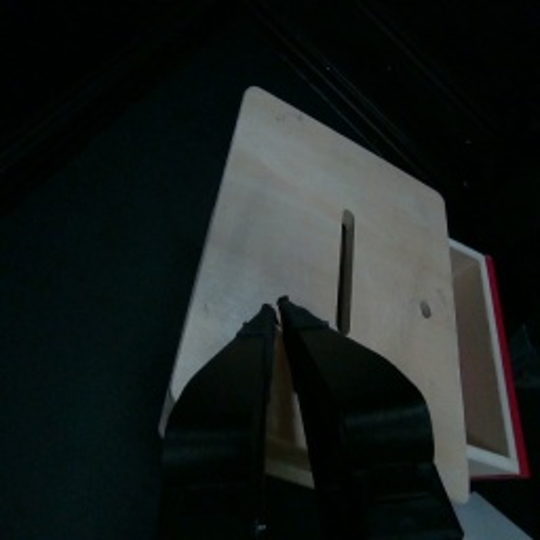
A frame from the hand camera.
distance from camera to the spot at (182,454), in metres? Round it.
That's 0.07 metres.

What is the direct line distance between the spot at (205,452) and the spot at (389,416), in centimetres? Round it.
They're about 4 centimetres apart.

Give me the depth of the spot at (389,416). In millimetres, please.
The depth is 72 millimetres.

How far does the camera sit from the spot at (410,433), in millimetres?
71 millimetres or so.

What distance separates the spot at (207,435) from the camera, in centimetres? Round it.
Around 7 centimetres.

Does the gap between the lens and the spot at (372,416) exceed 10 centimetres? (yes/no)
no

